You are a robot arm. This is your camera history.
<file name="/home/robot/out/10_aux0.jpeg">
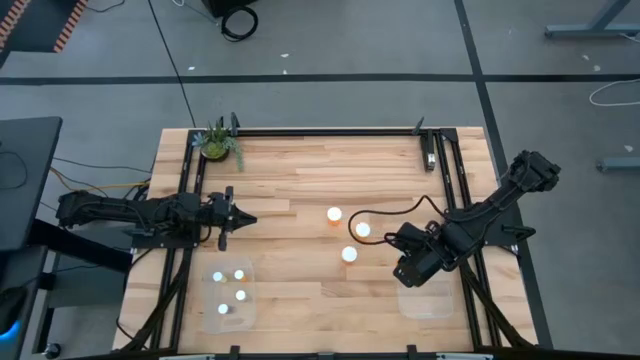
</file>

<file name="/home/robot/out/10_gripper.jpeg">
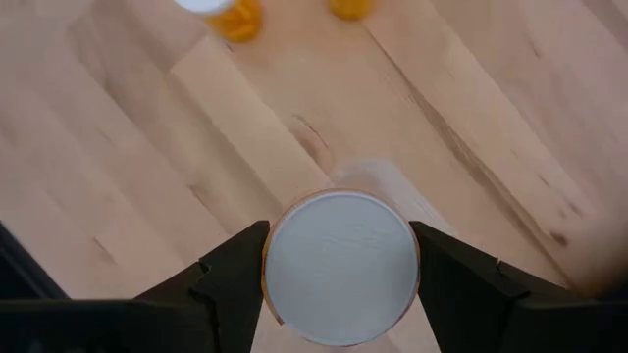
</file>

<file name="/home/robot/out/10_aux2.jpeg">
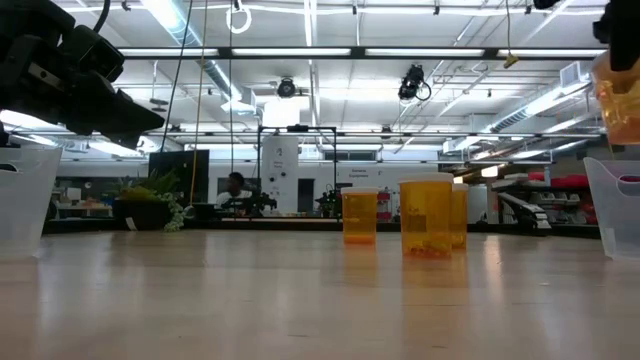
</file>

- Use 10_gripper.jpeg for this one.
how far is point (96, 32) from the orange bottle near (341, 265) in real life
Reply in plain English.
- Measured point to point, the orange bottle near (341, 265) and point (96, 32) are 0.272 m apart.
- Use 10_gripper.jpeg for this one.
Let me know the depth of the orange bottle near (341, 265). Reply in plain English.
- Relative to the camera, the orange bottle near (341, 265) sits at a depth of 0.091 m.
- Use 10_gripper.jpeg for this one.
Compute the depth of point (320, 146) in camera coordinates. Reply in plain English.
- The picture puts point (320, 146) at a depth of 0.241 m.
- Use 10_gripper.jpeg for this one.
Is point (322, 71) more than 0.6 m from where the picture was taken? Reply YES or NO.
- NO.
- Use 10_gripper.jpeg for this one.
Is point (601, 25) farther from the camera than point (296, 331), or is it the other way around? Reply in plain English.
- When point (601, 25) and point (296, 331) are compared by camera distance, the farther is point (601, 25).
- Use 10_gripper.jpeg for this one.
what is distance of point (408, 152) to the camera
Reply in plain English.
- The camera is separated from point (408, 152) by 0.237 m.
